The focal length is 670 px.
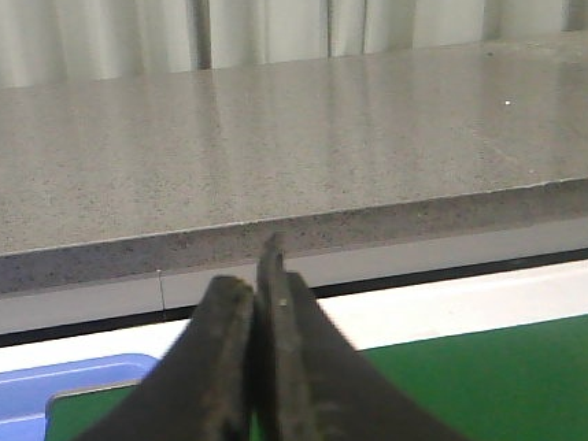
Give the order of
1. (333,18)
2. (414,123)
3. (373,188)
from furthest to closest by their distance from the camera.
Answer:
(333,18) → (414,123) → (373,188)

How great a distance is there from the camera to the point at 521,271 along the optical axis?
68.7 centimetres

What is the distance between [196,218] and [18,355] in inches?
7.86

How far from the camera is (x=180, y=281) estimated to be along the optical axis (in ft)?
2.078

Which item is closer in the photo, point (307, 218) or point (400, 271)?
point (307, 218)

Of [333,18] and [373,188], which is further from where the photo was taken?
[333,18]

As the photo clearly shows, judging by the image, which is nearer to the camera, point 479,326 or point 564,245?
point 479,326

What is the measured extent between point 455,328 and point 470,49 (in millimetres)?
689

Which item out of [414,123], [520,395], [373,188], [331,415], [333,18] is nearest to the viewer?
[331,415]

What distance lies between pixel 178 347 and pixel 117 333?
0.566 metres

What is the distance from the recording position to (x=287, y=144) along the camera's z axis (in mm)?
792

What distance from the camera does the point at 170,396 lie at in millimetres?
80

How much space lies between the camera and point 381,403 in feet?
0.257

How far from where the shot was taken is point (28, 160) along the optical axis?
794mm

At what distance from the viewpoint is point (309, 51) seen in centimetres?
117.6

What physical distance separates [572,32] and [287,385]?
1294 mm

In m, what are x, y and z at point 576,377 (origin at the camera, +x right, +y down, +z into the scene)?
(0.177, 0.097, 0.447)

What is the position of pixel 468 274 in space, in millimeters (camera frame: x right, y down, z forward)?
(173, 53, 692)

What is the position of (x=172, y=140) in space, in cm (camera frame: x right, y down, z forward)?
(-15.4, -10.1, 83.4)

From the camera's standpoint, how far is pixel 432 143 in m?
0.762

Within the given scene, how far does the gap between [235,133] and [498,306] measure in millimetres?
379

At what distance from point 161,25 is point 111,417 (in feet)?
3.643

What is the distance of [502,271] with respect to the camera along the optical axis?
70.2 centimetres
